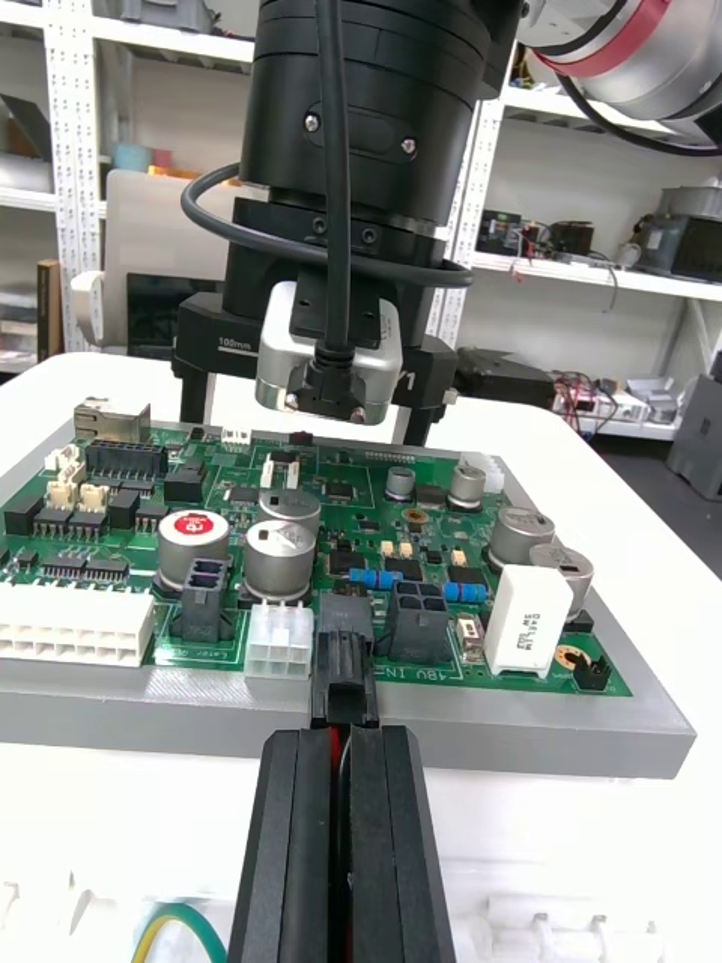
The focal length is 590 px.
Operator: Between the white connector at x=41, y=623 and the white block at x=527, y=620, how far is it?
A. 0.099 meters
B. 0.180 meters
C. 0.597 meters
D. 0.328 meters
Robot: A
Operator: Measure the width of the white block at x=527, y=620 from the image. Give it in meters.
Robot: 0.015 meters
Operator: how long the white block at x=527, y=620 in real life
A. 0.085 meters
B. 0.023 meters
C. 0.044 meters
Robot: B
